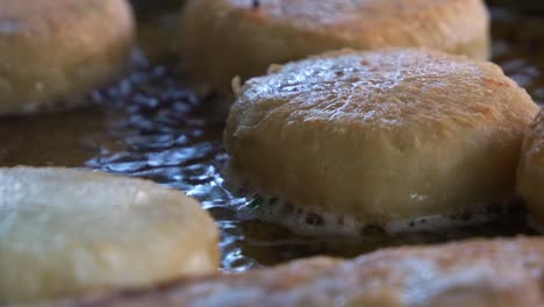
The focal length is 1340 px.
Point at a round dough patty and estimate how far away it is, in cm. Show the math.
Position in the image: (380, 135)
Endpoints: (224, 137), (522, 133)
Span in pixels = sqrt((522 - 224)^2 + (137 - 133)^2) = 298 px
Real span: about 7.7 cm
Distance from the camera = focal length * real span / span in pixels = 1340 * 7.7 / 298 = 34.6 cm
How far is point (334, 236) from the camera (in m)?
0.342
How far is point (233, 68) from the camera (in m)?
0.427
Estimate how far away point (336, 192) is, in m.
0.343
